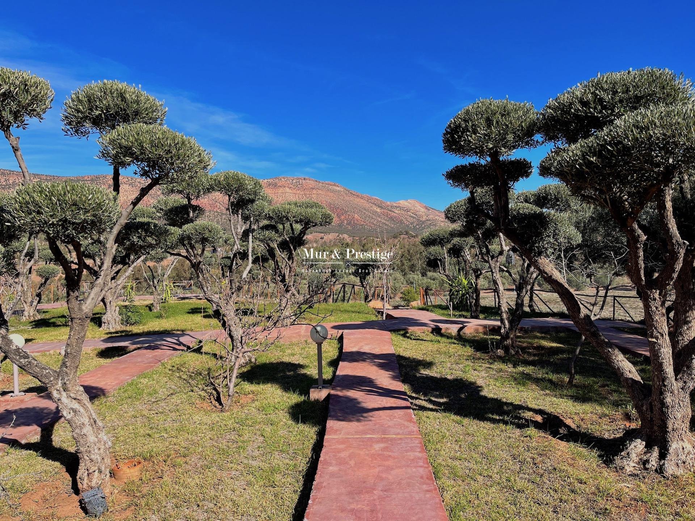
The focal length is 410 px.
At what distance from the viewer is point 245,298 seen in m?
5.91

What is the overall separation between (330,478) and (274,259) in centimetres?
1397

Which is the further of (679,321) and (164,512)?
(679,321)

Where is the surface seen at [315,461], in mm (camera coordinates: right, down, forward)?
(-321, 2037, 4129)

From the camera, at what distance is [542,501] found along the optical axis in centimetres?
332

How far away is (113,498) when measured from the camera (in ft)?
11.7

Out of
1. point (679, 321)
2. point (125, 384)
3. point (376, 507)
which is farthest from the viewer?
point (125, 384)

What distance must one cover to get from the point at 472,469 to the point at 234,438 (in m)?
2.64

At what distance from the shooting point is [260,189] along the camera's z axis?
398 inches

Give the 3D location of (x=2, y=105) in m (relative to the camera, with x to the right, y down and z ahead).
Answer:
(-3.24, -1.46, 3.83)

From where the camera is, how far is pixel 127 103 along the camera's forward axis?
14.9 ft

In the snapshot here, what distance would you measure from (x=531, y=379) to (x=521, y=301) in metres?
2.00

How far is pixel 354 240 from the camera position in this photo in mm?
50344

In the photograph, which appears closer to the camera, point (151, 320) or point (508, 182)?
point (508, 182)

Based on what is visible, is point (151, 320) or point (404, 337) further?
point (151, 320)

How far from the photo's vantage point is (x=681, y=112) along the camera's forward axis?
3.14 m

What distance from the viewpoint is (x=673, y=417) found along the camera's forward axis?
372 centimetres

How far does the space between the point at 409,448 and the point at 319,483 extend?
1.04 metres

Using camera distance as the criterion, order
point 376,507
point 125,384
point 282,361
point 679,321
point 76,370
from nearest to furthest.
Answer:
1. point 376,507
2. point 76,370
3. point 679,321
4. point 125,384
5. point 282,361

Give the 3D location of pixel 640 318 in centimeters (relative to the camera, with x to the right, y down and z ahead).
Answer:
(976, 194, 1355)

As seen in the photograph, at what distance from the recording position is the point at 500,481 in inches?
143

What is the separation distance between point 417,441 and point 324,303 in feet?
44.2

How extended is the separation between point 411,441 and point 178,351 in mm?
6888
